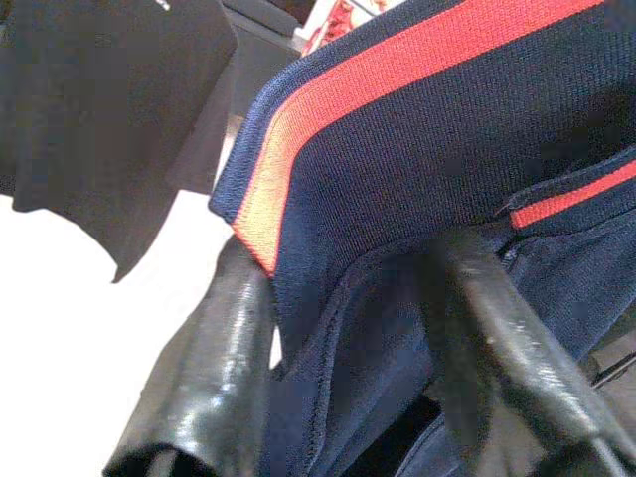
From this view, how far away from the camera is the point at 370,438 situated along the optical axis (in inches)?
5.13

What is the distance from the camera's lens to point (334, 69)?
8.0 centimetres

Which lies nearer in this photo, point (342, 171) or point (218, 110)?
point (342, 171)

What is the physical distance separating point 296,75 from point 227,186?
0.094 feet

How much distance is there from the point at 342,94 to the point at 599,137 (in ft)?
0.20

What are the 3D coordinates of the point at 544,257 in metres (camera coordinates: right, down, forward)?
(0.055, 0.003, 0.095)

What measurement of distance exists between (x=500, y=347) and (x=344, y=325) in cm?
5.8

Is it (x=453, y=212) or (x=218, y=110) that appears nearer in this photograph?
(x=453, y=212)

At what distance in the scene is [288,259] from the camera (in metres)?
0.08

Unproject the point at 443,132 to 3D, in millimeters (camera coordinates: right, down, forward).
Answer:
(28, -24, 86)

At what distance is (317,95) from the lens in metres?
0.08

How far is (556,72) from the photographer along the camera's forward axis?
0.264 ft

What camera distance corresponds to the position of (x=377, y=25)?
78 mm

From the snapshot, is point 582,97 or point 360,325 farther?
point 360,325

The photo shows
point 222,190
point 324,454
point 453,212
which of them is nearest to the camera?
point 222,190

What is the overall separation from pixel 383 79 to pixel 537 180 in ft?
0.14

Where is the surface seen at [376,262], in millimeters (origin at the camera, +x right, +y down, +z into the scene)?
(15, 5, 99)

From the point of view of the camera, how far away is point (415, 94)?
83mm

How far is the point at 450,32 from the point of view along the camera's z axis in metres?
0.08

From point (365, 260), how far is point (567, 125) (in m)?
0.05

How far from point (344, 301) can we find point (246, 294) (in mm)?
36

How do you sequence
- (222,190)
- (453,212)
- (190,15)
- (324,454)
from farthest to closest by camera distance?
(190,15) > (324,454) > (453,212) > (222,190)

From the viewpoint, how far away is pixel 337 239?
0.315ft
